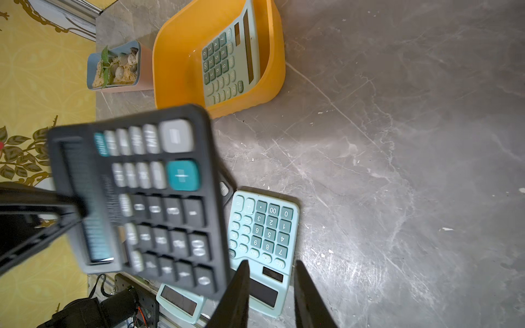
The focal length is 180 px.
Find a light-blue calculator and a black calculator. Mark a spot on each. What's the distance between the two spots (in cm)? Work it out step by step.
Light-blue calculator: pixel (263, 223), depth ≈ 28.5 cm
Black calculator: pixel (135, 164), depth ≈ 12.7 cm
Offset in the image plane ≈ 12.0 cm
Depth offset = 28.5 - 12.7 = 15.8 cm
Distance = sqrt(offset in the image plane^2 + depth offset^2) = sqrt(12.0^2 + 15.8^2) = 19.8 cm
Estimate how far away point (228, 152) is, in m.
0.342
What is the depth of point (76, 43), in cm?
60.2
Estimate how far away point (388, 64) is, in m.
0.226
